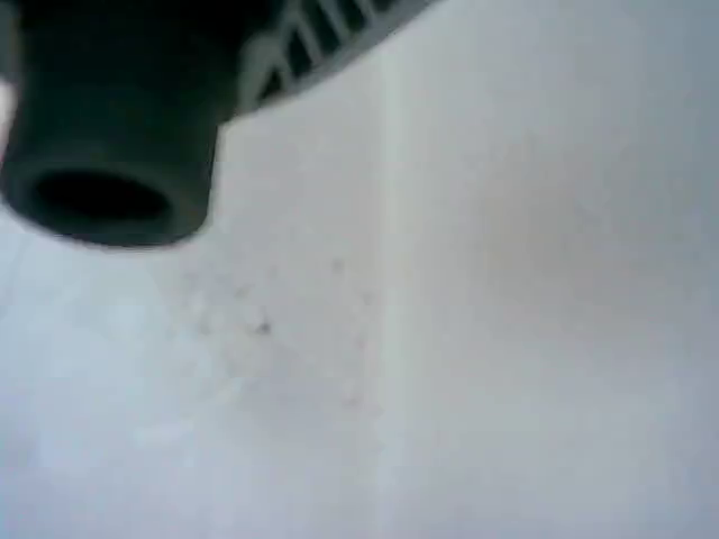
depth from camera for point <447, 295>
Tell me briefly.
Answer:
Estimated at 7.9 inches.
